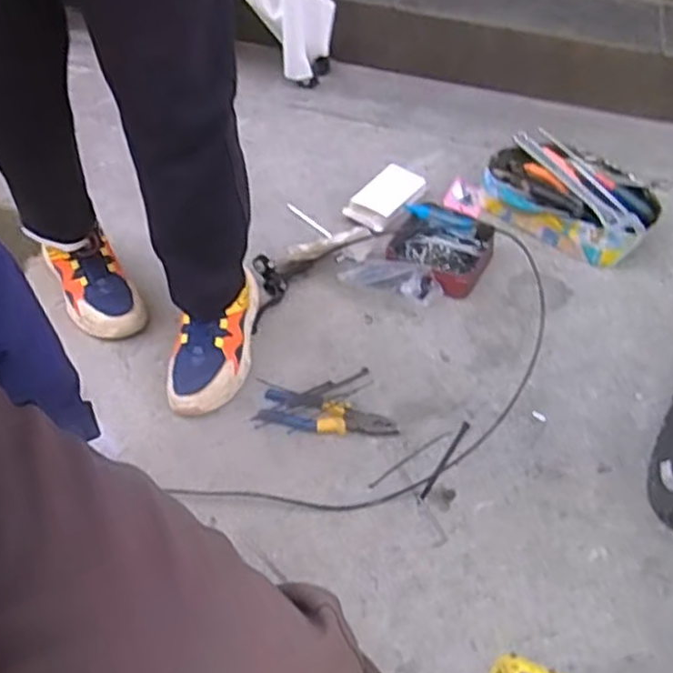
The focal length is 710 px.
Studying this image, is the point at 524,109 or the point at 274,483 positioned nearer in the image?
the point at 274,483

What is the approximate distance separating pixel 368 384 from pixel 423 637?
0.361 m

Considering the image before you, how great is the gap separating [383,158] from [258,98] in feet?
1.179

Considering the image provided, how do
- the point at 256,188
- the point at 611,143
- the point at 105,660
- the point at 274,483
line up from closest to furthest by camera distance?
the point at 105,660 < the point at 274,483 < the point at 256,188 < the point at 611,143

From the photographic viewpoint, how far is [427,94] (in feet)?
5.215

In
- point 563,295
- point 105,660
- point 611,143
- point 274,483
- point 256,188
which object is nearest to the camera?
point 105,660

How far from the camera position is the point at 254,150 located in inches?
54.84

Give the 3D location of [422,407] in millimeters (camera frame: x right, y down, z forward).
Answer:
(123, 102, 1006)

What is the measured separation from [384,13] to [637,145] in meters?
0.618

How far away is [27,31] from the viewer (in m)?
0.821

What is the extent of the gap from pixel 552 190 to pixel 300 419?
25.64 inches

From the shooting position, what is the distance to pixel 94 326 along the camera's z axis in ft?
3.437

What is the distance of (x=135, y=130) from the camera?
0.772 meters

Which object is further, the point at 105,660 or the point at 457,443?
the point at 457,443

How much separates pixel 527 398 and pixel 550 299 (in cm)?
22.7

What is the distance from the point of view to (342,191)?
4.307 ft

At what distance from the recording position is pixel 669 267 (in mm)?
1228

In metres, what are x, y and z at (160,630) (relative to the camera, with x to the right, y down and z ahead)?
(-0.070, 0.117, 0.283)

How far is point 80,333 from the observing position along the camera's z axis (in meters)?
1.061

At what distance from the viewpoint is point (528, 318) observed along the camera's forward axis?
3.659 feet

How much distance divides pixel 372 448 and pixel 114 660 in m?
0.686

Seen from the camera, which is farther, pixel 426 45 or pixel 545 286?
pixel 426 45

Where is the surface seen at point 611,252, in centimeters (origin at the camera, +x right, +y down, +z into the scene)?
(46.8, -14.3, 118.9)
